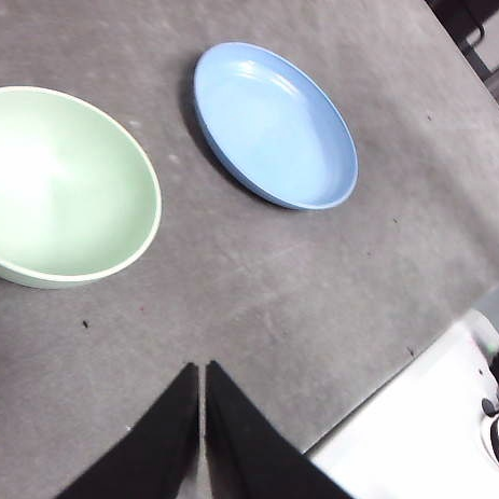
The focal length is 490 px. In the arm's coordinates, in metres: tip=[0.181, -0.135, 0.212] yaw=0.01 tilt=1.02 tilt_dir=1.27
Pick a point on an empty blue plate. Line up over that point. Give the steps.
Empty blue plate: at (275, 122)
Spot straight below the gripper: (47, 492)
Gap right in the image ≈ 0.175 m
Gap up in the image ≈ 0.368 m
Image right, in the arm's axes = (cos(yaw), sin(yaw)) = (cos(0.01), sin(0.01)) = (1.000, 0.010)
Image up, in the arm's axes = (-sin(yaw), cos(yaw)) = (-0.010, 1.000)
Move = gap right · image right + gap up · image up = 0.175 · (1.000, 0.010) + 0.368 · (-0.010, 1.000) = (0.171, 0.370) m
Target = tip + move = (0.181, -0.135) + (0.171, 0.370) = (0.352, 0.235) m
Length of the move = √(0.171² + 0.370²) = 0.408 m
Lined up already (within 0.02 m)? 0.408 ≥ 0.02, so no
